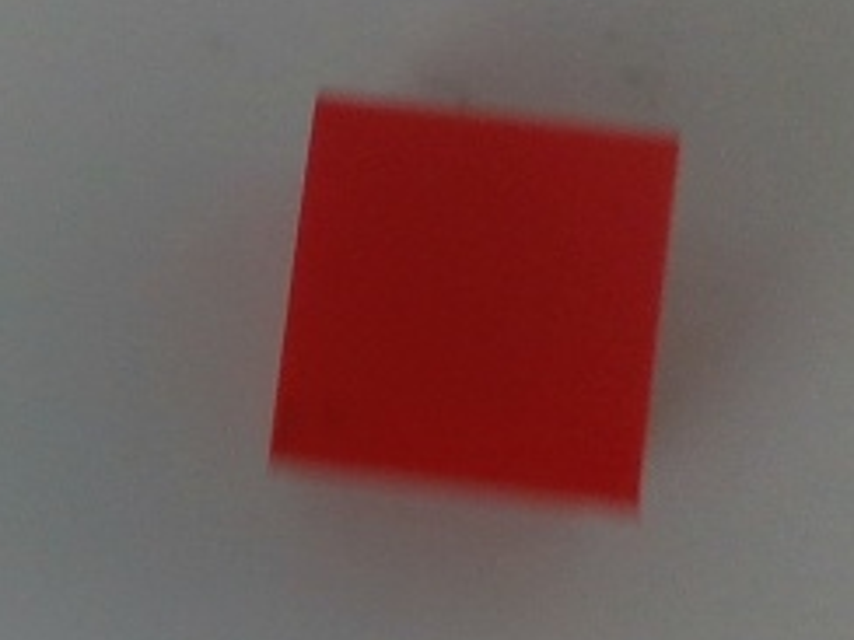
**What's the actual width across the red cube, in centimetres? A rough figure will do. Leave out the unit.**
5

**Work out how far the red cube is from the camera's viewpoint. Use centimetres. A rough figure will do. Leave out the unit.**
21

